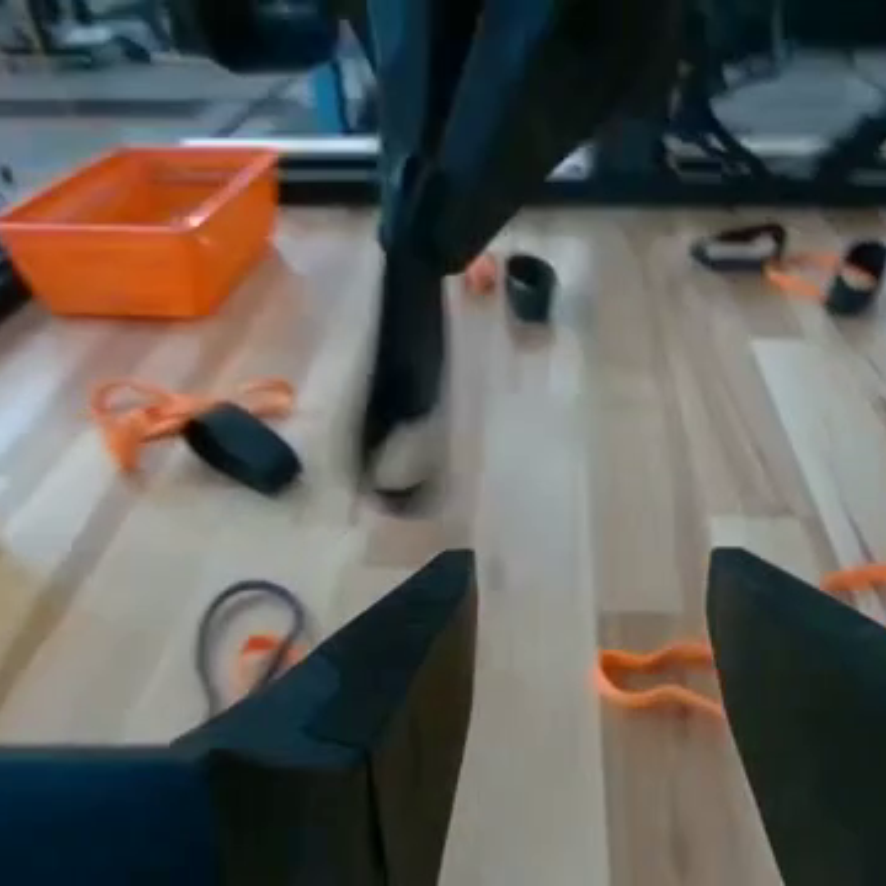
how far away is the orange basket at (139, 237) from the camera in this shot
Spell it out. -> Forty-one centimetres
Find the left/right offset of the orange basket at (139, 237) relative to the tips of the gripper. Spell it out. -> Left: twenty-one centimetres
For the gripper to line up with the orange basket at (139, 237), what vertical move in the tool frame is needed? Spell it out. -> Up: two centimetres
